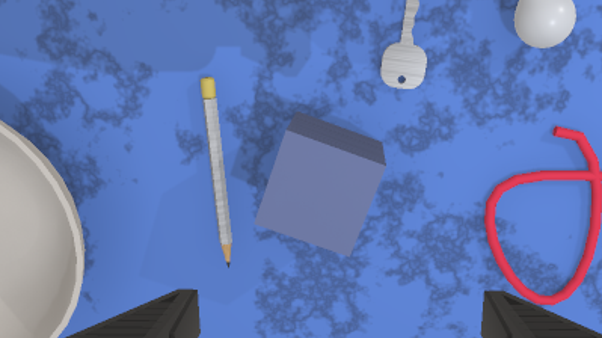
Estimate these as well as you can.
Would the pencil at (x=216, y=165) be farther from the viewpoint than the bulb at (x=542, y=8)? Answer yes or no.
yes
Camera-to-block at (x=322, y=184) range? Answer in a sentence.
In this image, the depth of the block at (x=322, y=184) is roughly 26.0 cm.
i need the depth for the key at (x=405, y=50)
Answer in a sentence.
The distance between the lens and the key at (x=405, y=50) is 28.3 cm.
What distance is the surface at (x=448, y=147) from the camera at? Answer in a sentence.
The estimated depth of the surface at (x=448, y=147) from the camera is 29.7 cm.
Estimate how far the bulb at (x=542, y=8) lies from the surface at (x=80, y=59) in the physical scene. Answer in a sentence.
The distance of the surface at (x=80, y=59) from the bulb at (x=542, y=8) is about 22.5 cm.
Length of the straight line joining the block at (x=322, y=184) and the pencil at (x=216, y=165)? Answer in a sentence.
Between the block at (x=322, y=184) and the pencil at (x=216, y=165), the distance is 7.1 cm.
